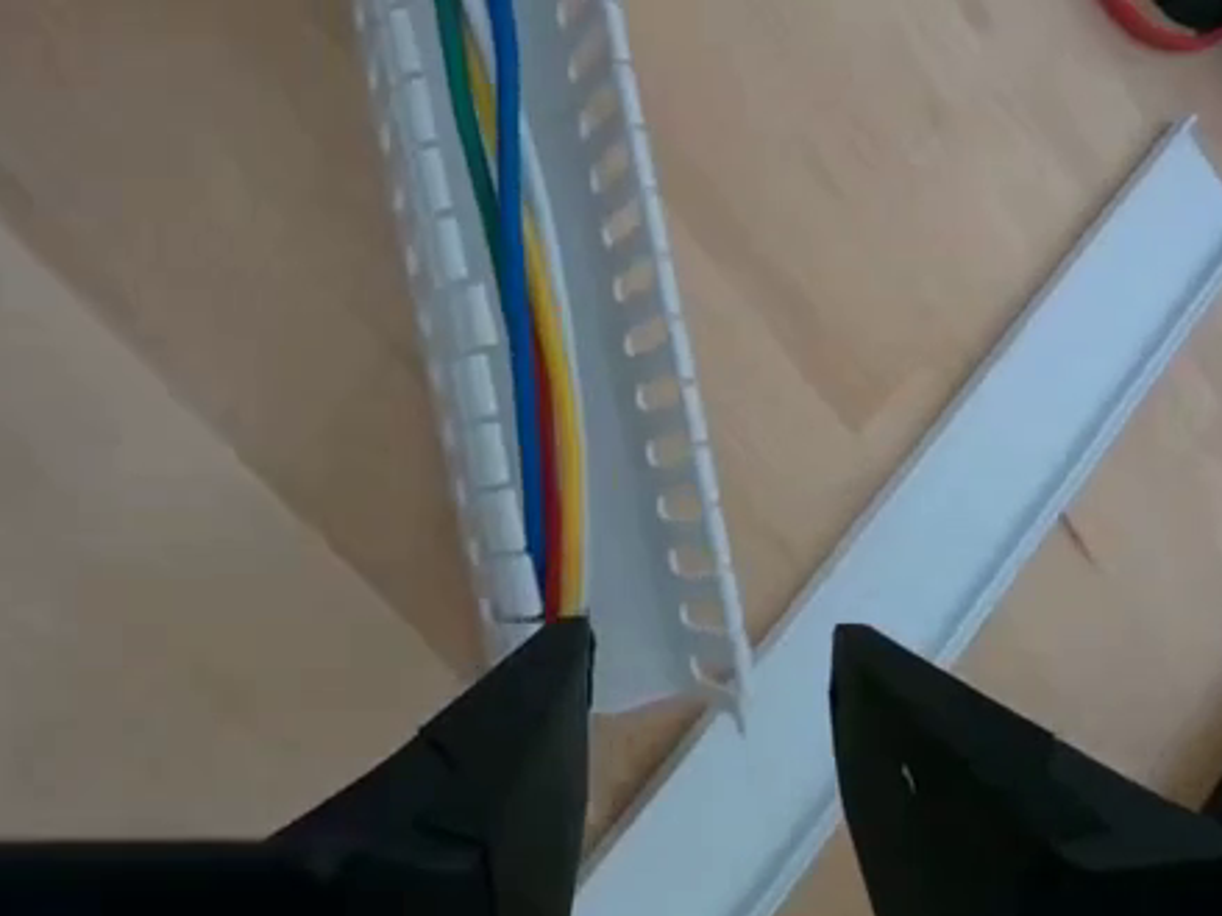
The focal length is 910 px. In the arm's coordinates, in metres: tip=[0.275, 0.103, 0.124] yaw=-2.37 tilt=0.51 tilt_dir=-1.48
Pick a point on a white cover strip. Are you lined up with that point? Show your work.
White cover strip: pixel (708, 858)
Going straight down, the gripper lands at: (497, 593)
Error right in the picture ≈ 0.062 m
Error up in the picture ≈ -0.074 m
Picture right, in the arm's axes = (cos(yaw), sin(yaw)) = (cos(-2.37), sin(-2.37)) = (-0.717, -0.697)
Picture up, in the arm's axes = (-sin(yaw), cos(yaw)) = (0.697, -0.717)
Move = error right × picture right + error up × picture up = 0.062 × (-0.717, -0.697) + (-0.074) × (0.697, -0.717) = (-0.096, 0.010) m
New position = tip + move = (0.275, 0.103) + (-0.096, 0.010) = (0.179, 0.113) m
Distance to move = √((-0.096)² + 0.010²) = 0.097 m
Lined up (within 0.02 m)? 0.097 ≥ 0.02, so no
